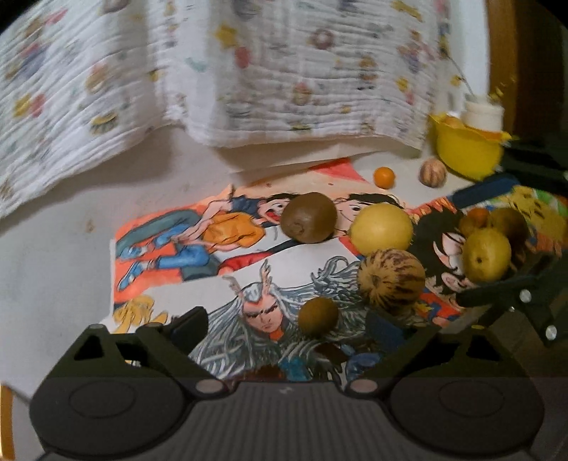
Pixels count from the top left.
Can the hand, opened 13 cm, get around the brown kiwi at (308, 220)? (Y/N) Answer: Y
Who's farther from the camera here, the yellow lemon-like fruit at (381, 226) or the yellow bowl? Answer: the yellow bowl
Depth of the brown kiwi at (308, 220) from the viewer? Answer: around 25.2 cm
